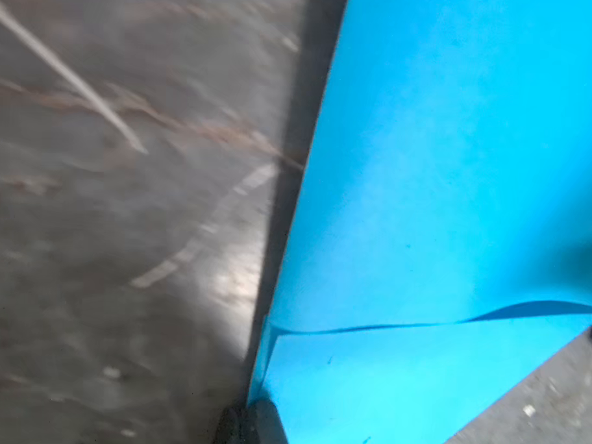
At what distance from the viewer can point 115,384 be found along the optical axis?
3.25 inches

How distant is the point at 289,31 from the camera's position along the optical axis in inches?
2.80

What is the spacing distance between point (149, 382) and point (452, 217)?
0.070 metres

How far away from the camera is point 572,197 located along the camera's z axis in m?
0.111

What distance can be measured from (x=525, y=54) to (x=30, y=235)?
0.310 ft

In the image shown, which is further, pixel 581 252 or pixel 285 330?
pixel 581 252

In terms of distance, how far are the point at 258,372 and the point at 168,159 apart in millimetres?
48

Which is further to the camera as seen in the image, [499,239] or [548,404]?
[548,404]

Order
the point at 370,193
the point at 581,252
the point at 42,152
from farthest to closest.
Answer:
the point at 581,252 → the point at 370,193 → the point at 42,152

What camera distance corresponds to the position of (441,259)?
10.1 centimetres

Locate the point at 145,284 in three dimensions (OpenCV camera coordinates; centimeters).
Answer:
(-2.7, 1.0, 7.7)

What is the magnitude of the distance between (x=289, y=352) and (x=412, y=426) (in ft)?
0.152

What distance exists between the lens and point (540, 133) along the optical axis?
3.83 inches

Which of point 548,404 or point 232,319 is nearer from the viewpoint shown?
point 232,319

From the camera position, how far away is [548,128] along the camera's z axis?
0.321 feet

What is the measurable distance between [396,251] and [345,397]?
0.116 ft

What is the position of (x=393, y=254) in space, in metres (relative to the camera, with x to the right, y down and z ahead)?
(0.020, 0.006, 0.095)

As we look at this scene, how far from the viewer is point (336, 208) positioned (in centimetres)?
8.5

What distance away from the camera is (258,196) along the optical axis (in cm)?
8.0

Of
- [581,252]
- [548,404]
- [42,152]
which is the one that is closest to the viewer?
[42,152]

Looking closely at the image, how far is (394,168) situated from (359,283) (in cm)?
2.4

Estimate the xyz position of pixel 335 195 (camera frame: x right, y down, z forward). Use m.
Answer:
(0.007, -0.005, 0.084)

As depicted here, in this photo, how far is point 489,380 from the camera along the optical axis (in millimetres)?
127
